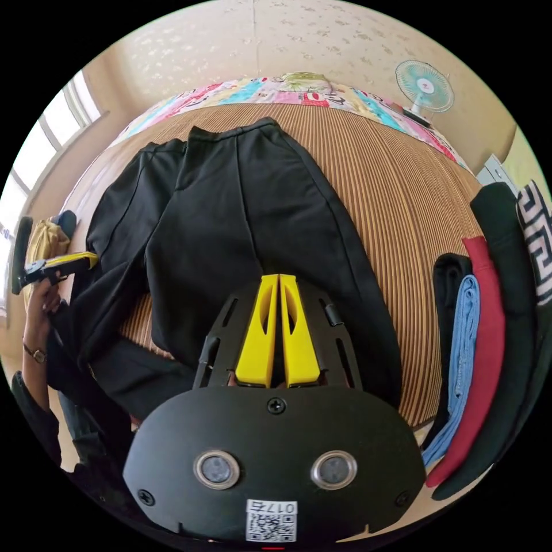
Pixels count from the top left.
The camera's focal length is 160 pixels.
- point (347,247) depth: 185 millimetres.
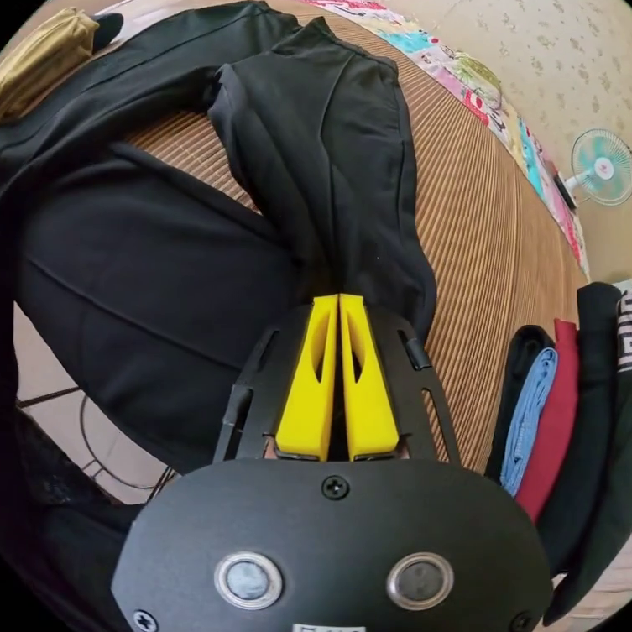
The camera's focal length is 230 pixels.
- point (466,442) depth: 229 millimetres.
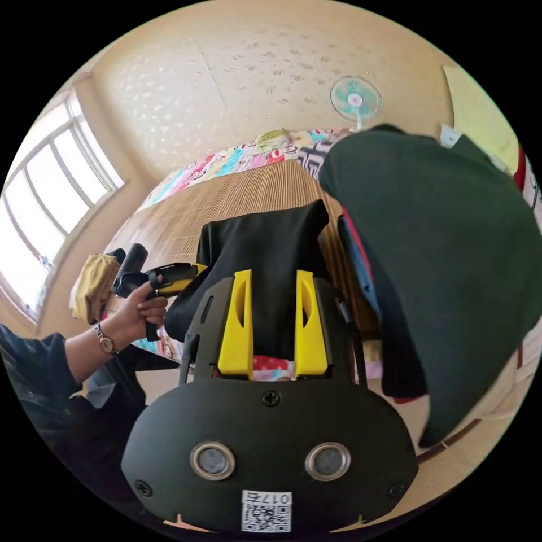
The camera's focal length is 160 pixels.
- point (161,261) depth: 480 millimetres.
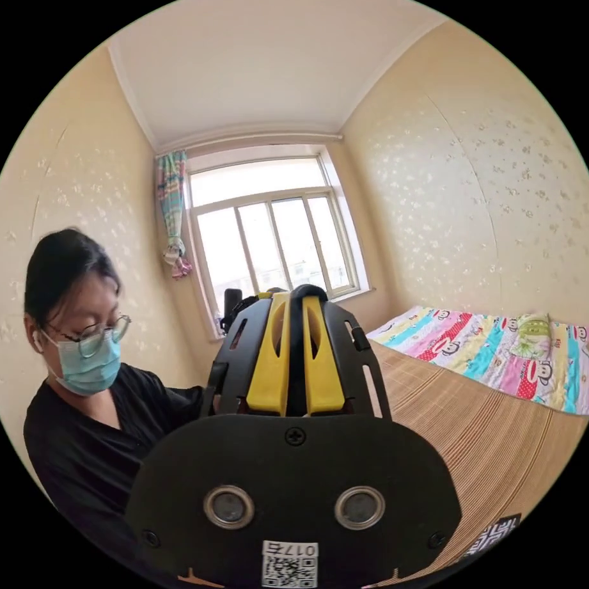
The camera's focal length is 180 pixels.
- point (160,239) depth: 1479 millimetres.
